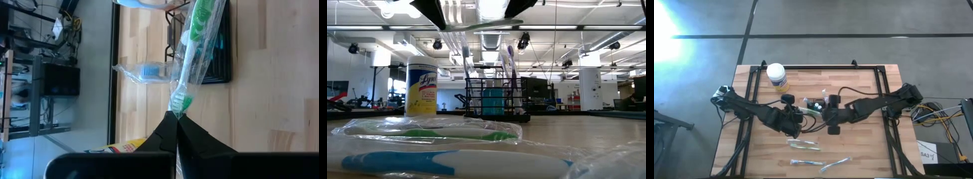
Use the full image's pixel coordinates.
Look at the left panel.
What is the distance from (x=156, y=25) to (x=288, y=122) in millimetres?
401

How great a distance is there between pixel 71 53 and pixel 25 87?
0.930 metres

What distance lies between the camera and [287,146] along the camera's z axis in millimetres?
270

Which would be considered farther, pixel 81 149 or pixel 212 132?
pixel 81 149

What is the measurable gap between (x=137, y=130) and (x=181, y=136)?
0.418 meters

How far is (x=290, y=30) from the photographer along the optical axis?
281mm

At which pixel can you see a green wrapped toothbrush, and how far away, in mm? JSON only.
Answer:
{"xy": [191, 54], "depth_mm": 117}

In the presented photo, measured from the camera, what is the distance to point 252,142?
11.88 inches

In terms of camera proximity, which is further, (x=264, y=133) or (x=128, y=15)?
(x=128, y=15)

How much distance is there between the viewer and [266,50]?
0.300m

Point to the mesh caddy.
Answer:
(218, 59)

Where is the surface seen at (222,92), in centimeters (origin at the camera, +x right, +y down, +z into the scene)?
(13.1, 0.2, 34.3)

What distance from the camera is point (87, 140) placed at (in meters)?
2.159

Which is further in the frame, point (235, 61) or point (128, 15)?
point (128, 15)

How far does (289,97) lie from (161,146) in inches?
12.05

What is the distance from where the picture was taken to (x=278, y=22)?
29.3 cm

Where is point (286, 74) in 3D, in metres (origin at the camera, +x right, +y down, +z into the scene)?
(0.219, -0.030, 0.279)

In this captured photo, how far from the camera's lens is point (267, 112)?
0.291 metres

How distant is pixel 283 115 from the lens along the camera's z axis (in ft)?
0.910
